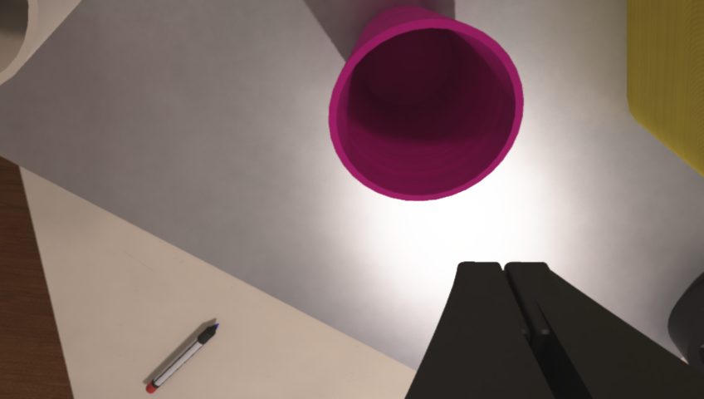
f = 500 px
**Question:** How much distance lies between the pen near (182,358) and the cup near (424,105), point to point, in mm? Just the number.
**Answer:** 249

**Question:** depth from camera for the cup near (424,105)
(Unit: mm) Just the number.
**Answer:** 257

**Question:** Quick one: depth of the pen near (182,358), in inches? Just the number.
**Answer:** 14.2

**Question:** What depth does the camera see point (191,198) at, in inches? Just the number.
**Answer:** 11.7

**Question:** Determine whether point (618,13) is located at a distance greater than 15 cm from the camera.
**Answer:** Yes

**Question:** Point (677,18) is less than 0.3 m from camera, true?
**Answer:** Yes

